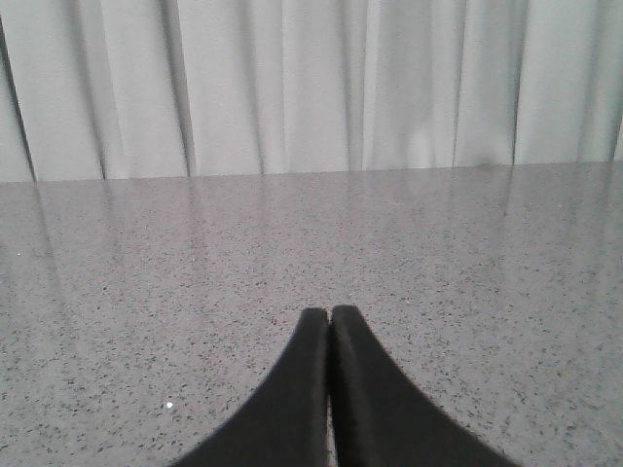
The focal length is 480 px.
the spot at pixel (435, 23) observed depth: 706 millimetres
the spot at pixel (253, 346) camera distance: 324 millimetres
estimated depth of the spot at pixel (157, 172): 746 millimetres
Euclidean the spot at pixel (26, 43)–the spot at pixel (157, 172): 248 millimetres
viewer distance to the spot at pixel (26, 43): 679 millimetres
